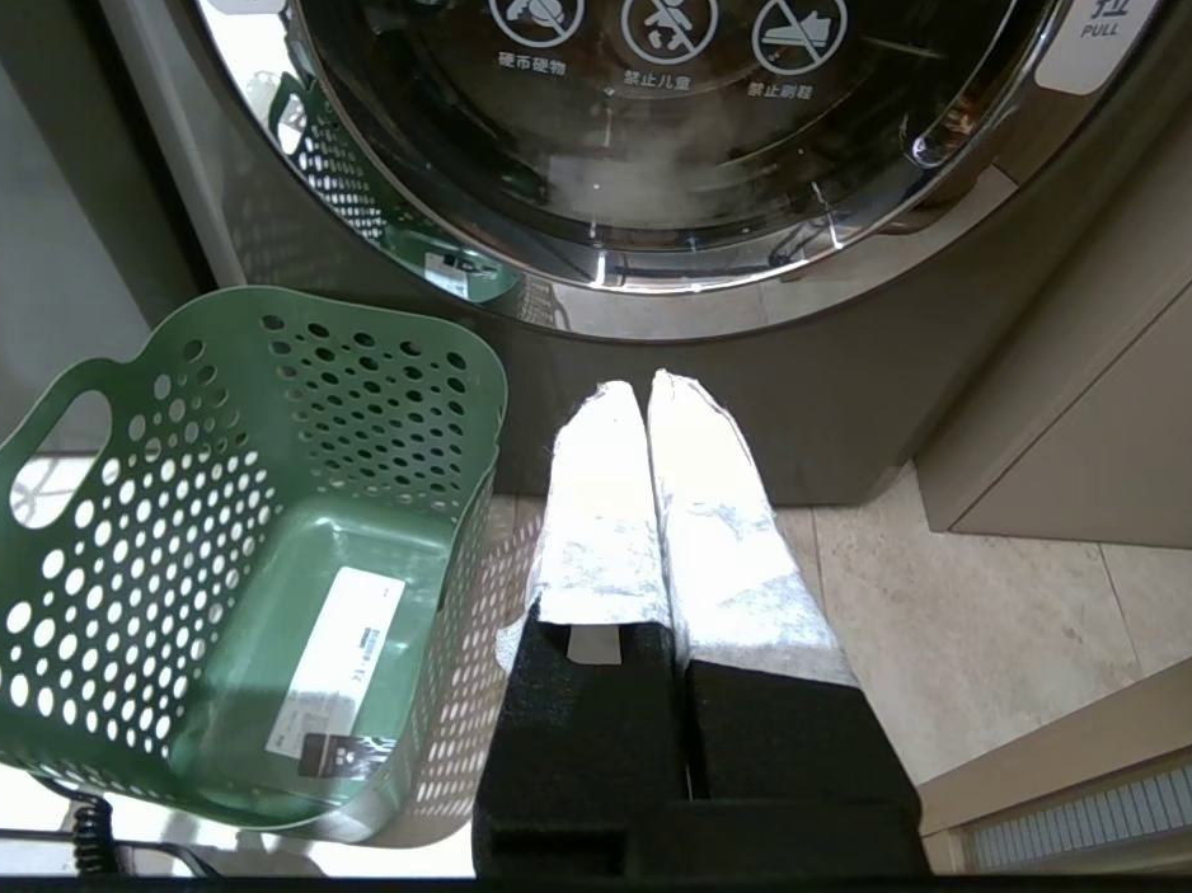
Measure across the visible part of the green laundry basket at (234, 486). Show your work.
Real size ≈ 43.0 cm
Endpoints: (171, 806), (273, 289)
Apparent size = √((273 - 171)² + (806 - 289)²) = 527 px
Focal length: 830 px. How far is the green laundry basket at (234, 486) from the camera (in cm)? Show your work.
Distance = focal length · real size / apparent size = 830 · 43.0 / 527 = 67.7 cm
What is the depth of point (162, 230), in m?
0.65
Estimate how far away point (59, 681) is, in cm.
55.7
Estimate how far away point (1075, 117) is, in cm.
47.9
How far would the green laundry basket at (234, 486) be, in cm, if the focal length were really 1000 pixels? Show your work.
Distance = focal length · real size / apparent size = 1000 · 43.0 / 527 = 81.6 cm
